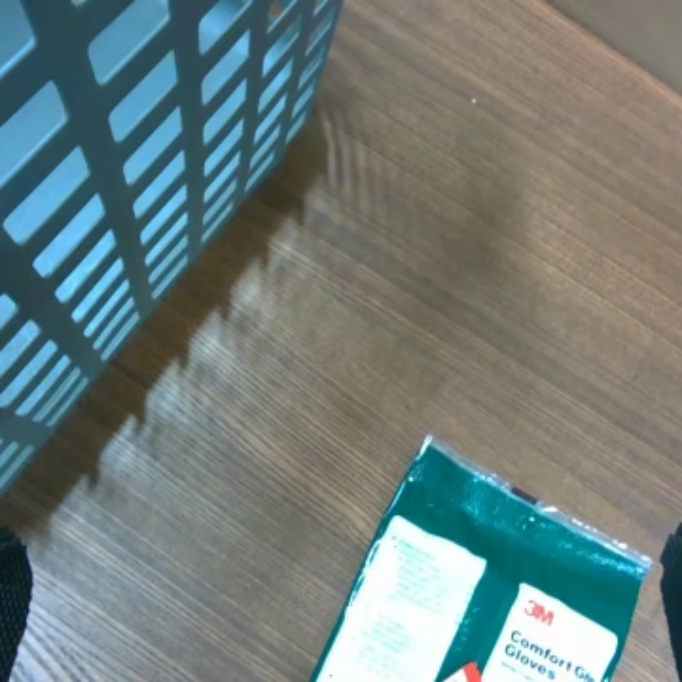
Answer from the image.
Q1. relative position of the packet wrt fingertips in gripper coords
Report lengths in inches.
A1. 2.8 in right, then 6.8 in down, then 5.8 in forward

